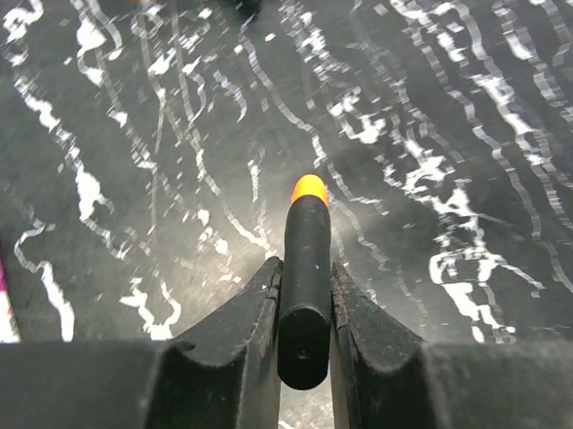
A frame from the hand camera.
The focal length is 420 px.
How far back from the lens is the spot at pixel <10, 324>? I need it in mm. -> 222 millimeters
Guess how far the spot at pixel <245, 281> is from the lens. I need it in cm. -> 25.8 centimeters
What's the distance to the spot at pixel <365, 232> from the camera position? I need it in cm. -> 28.3 centimeters
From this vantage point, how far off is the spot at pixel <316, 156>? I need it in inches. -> 11.5 inches
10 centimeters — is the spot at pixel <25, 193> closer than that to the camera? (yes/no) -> no
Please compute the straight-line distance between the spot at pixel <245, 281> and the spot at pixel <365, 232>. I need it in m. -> 0.088 meters
